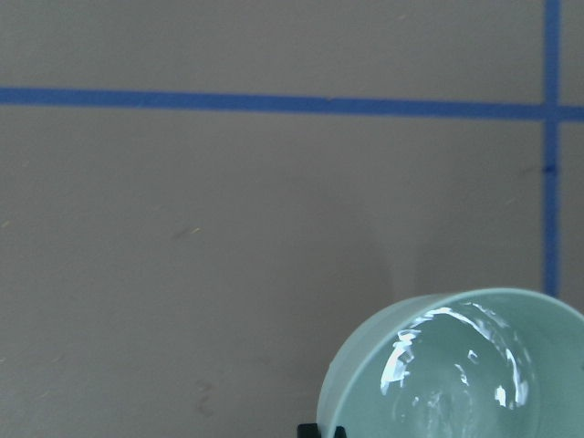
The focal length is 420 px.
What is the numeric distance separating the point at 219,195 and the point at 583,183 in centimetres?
20.6

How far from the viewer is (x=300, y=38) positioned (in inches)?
8.83

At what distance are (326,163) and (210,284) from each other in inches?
3.53

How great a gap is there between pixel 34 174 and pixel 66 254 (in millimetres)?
44

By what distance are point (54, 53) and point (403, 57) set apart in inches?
7.15

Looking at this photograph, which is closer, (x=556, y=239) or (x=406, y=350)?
(x=406, y=350)

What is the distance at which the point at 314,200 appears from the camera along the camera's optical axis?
22.9 cm

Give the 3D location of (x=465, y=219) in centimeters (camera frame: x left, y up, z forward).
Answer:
(-9.7, 0.1, 23.6)

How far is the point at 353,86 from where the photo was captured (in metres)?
0.23

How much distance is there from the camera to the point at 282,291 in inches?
9.05

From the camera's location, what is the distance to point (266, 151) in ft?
0.74

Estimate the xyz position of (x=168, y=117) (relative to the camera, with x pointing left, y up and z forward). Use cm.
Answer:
(6.4, 5.4, 22.0)

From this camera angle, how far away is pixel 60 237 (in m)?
0.22

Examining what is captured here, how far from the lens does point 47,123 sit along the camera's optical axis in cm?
21.5

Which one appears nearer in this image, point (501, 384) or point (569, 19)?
point (501, 384)

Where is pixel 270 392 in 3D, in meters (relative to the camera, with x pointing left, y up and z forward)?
(0.012, -0.094, 0.232)

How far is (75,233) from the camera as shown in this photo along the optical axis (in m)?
0.22

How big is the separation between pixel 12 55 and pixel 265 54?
0.417 ft

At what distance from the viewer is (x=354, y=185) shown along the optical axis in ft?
0.76

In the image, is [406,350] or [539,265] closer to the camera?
[406,350]

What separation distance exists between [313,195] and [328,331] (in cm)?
7.5
